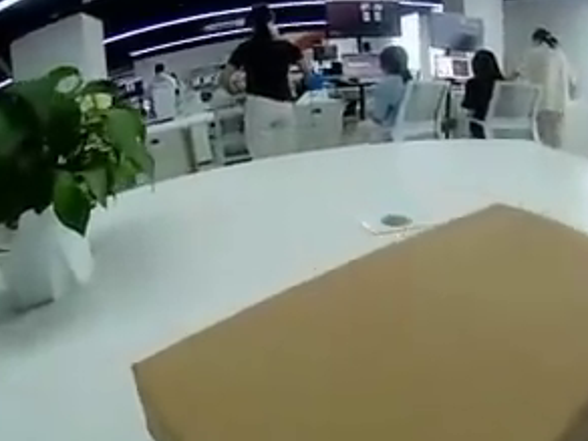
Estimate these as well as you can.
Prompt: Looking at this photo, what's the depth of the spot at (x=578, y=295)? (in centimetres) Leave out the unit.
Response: 18.5

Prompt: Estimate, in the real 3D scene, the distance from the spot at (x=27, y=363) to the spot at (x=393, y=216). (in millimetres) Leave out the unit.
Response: 492

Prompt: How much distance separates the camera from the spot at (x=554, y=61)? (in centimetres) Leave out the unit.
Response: 280.8

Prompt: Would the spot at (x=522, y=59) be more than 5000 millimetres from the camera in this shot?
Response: No

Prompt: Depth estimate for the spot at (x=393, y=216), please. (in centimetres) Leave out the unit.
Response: 57.7

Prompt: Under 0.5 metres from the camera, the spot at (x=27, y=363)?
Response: Yes

